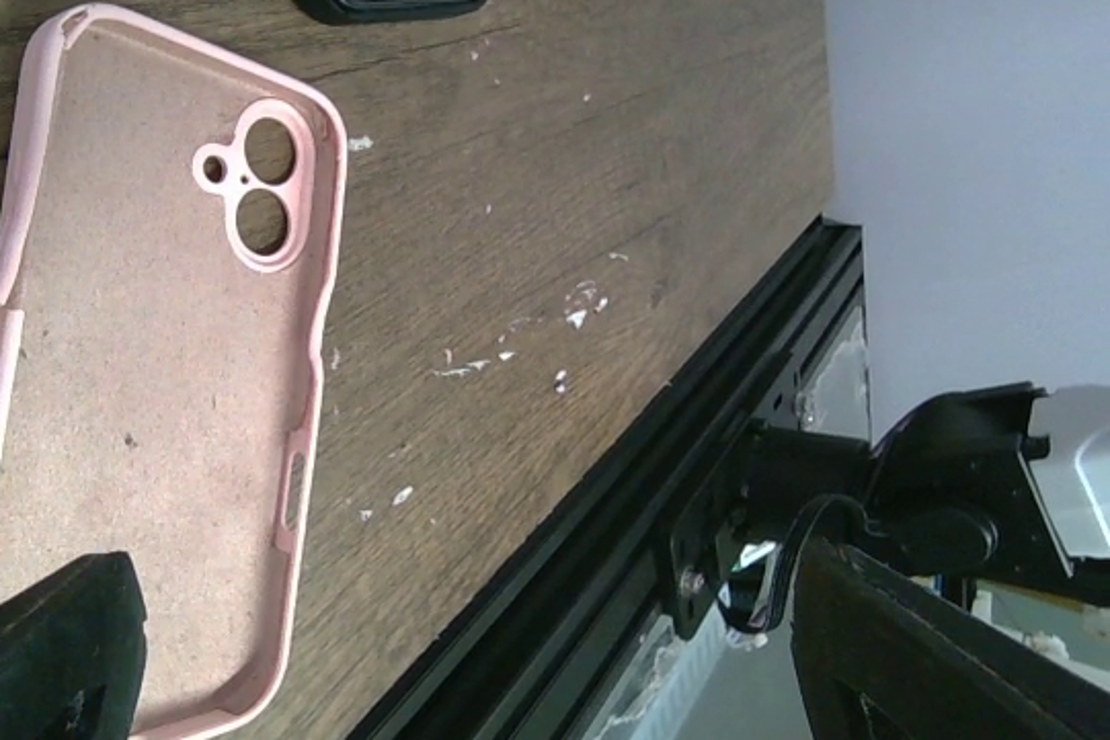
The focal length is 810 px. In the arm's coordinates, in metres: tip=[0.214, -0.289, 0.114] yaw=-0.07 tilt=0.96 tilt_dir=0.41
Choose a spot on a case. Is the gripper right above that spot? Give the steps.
Case: at (146, 419)
Spot straight below the gripper: (60, 467)
Offset right in the picture ≈ 0.019 m
Offset up in the picture ≈ 0.006 m
Picture right, in the arm's axes = (cos(yaw), sin(yaw)) = (cos(-0.07), sin(-0.07)) = (0.998, -0.070)
Picture up, in the arm's axes = (-sin(yaw), cos(yaw)) = (0.070, 0.998)
Move = offset right * picture right + offset up * picture up = 0.019 * (0.998, -0.070) + 0.006 * (0.070, 0.998) = (0.019, 0.005) m
Goal = tip + move = (0.214, -0.289) + (0.019, 0.005) = (0.233, -0.284) m
Length of the move = sqrt(0.019^2 + 0.005^2) = 0.01965 m
Lined up (within 0.02 m)? 0.01965 < 0.02, so yes
